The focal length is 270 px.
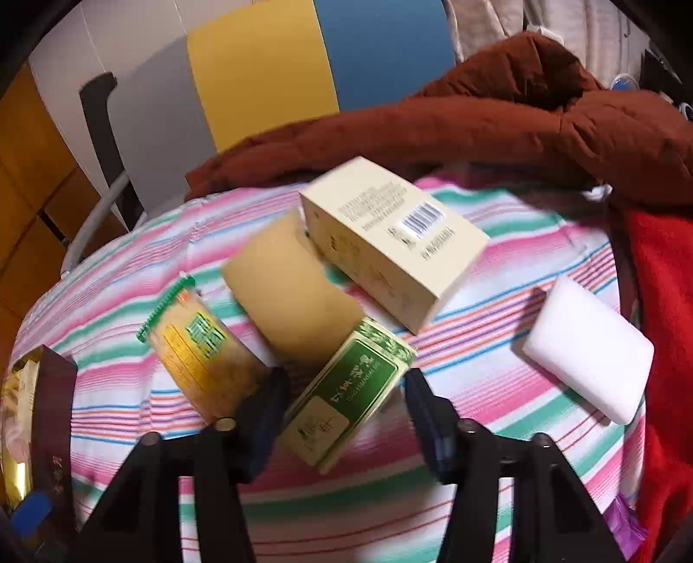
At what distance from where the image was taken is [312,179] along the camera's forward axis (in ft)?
0.787

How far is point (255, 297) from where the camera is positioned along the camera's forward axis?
4.65 inches

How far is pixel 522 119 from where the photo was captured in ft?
0.439

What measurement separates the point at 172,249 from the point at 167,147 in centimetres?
67.4

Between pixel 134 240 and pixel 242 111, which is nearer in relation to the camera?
pixel 134 240

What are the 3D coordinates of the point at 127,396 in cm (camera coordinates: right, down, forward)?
(-17.9, 7.7, 15.4)

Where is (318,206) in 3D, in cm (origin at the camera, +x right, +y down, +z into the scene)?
(-1.4, -5.1, 13.5)

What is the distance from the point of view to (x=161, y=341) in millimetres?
142

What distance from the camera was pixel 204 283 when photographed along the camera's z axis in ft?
0.629

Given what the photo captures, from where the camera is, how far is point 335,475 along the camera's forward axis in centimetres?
11.3

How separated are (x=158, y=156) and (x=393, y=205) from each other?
2.925 feet

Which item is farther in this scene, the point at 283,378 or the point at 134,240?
the point at 134,240

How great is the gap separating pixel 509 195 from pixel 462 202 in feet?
0.186

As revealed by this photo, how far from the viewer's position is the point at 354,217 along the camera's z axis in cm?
12.9

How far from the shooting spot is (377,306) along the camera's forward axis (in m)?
0.163

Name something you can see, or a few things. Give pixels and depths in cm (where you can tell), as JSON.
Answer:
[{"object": "white foam block", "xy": [589, 351]}, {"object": "tan sponge block", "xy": [290, 299], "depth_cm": 11.3}, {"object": "cream carton", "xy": [390, 243], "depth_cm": 12.1}, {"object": "striped cloth", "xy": [477, 360], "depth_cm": 13.5}, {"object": "clear snack packet", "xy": [199, 351]}]

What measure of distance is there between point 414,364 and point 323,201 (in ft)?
0.332

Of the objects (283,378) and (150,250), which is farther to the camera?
(150,250)
